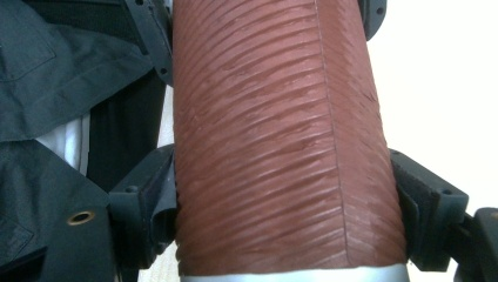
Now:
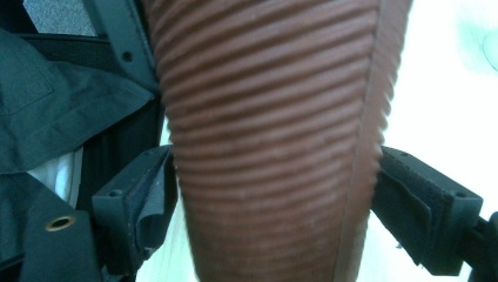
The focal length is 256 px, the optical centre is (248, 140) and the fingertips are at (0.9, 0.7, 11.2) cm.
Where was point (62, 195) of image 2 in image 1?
[72, 163]
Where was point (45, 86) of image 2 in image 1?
[47, 50]
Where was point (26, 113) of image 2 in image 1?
[30, 79]
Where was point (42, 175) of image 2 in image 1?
[51, 142]
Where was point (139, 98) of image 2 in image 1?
[143, 63]
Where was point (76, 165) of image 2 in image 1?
[84, 131]
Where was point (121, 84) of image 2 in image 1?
[125, 48]
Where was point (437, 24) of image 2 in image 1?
out of view
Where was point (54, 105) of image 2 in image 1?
[58, 70]
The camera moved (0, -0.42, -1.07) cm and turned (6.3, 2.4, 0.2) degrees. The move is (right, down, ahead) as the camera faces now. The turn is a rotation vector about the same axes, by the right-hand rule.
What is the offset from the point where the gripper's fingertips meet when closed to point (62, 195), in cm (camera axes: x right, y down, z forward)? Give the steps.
Same point in image 1: (72, 163)
Lens distortion: small
Without the rotation = (72, 163) rotated by (-6.3, -2.4, -0.2) degrees = (53, 194)
Disparity in x = 53 - 62 = -9 px, too small to triangulate
Estimated depth ≈ 23.2 cm
Right of the camera = (x - centre x) × depth / focal length = (62 - 248) × 23.2 / 256 = -16.9 cm
Down from the camera = (y - centre y) × depth / focal length = (195 - 140) × 23.2 / 256 = 5.0 cm
Offset = (right, down, depth) - fingertips = (-16.9, 5.0, 23.2) - (0.9, 0.7, 11.2) = (-17.8, 4.3, 12.0) cm
Is that point where the fingertips would close? no
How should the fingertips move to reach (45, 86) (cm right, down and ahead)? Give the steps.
Same point in image 1: (47, 50)
Lens distortion: small
Without the rotation = (47, 50) rotated by (-6.3, -2.4, -0.2) degrees = (36, 79)
Disparity in x = 36 - 45 = -9 px, too small to triangulate
Estimated depth ≈ 25.3 cm
Right of the camera ≈ -20.3 cm
Down from the camera ≈ -5.4 cm
Offset = (right, down, depth) - fingertips = (-20.3, -5.4, 25.3) - (0.9, 0.7, 11.2) = (-21.2, -6.1, 14.1) cm
Is that point where the fingertips would close? no
